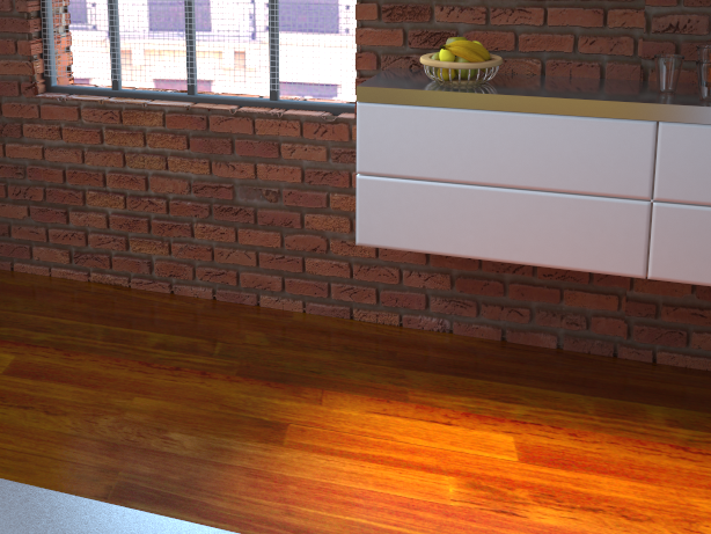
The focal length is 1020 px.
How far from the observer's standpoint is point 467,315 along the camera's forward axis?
3.36m

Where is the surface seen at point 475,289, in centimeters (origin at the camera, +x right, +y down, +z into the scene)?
(38, 7, 332)

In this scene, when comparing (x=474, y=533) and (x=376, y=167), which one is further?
(x=376, y=167)

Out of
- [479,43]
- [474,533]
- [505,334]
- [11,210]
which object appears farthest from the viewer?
[11,210]

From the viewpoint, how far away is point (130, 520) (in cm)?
85

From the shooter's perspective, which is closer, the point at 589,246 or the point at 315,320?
the point at 589,246

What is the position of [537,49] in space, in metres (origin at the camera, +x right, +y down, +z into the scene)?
(0.54, -0.64, 3.00)

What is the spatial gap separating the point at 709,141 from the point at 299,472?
1325 millimetres

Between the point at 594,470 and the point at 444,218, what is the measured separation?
76 cm

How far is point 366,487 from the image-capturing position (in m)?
2.56

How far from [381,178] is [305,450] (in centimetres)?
78

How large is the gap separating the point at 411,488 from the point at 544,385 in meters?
0.69

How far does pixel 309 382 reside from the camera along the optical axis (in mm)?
3065

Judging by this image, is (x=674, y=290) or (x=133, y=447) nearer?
(x=133, y=447)

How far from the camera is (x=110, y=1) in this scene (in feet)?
11.4

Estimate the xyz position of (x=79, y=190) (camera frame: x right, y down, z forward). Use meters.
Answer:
(-1.01, -0.28, 3.68)

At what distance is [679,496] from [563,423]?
0.39 meters

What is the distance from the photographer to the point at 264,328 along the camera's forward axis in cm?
342

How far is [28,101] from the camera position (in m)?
3.63

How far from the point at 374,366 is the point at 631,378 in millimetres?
756

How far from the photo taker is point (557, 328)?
10.8 ft

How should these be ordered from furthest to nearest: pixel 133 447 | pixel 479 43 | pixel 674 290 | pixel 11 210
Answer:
pixel 11 210
pixel 674 290
pixel 479 43
pixel 133 447

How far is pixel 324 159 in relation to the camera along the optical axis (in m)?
3.33
